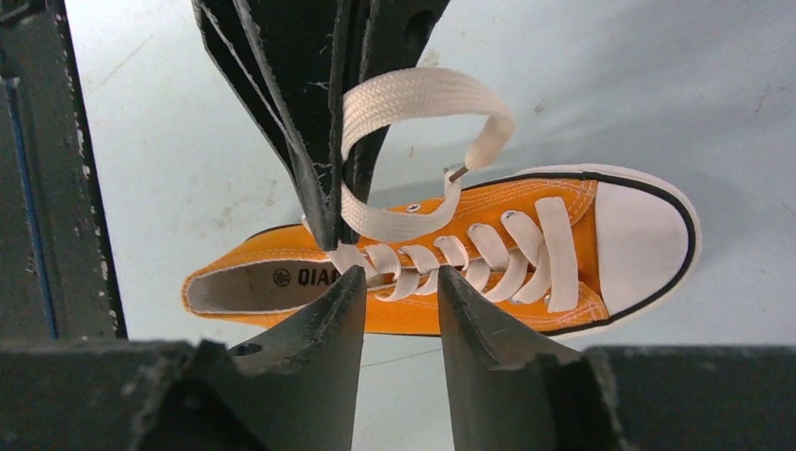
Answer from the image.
Operator: If you stood behind the camera looking the way it points, which hand would be on the side of the white toe cap near (x=642, y=229): left or right?
Robot: right
Operator: If the arm jogs its gripper a bit to the left in the camera image, does that move it away from or toward the white toe cap near (x=642, y=229)?
Robot: away from
Operator: Relative to the shoe, is the camera's pointing error a rightward one?
Robot: no
